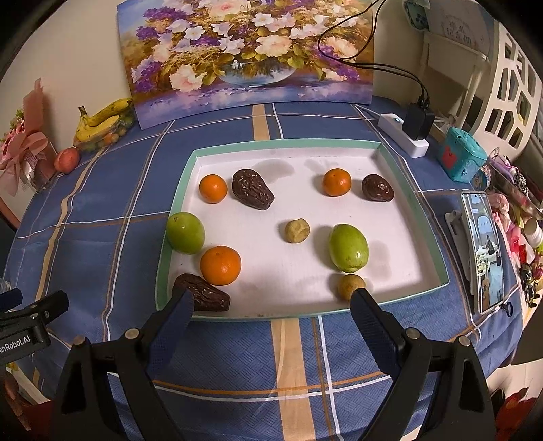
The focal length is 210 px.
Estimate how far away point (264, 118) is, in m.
0.358
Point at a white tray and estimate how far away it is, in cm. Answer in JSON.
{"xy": [285, 279], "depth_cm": 19.9}
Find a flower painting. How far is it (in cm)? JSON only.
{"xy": [199, 75], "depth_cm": 34.2}
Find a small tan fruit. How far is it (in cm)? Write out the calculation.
Pixel: (297, 230)
Edge pixels: (284, 230), (309, 230)
Apparent size = 309 - 284 = 25 px
True size ≈ 2.5 cm
Depth = focal length · true size / apparent size = 210 · 2.5 / 25 = 21.0 cm
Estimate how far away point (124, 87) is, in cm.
36.2
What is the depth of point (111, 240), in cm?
23.5
